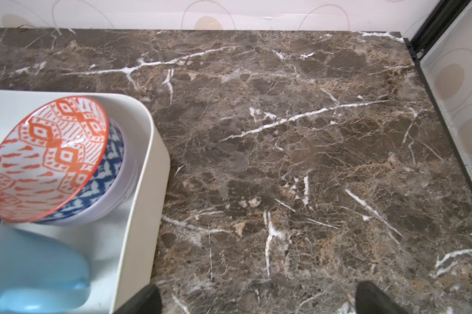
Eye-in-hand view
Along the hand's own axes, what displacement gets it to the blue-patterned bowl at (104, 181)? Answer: 0.136m to the left; 0.005m up; 0.100m forward
